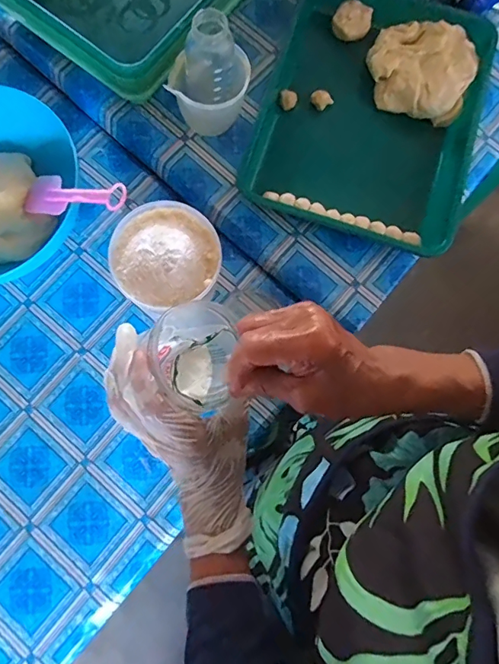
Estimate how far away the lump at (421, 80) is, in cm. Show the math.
Edges: (366, 64), (478, 64)
Physical span ≈ 15.3 cm
Span in the image = 478 - 366 = 112 px
Focal length ≈ 450 px
Depth = focal length × physical span / span in the image = 450 × 15.3 / 112 = 61.5 cm
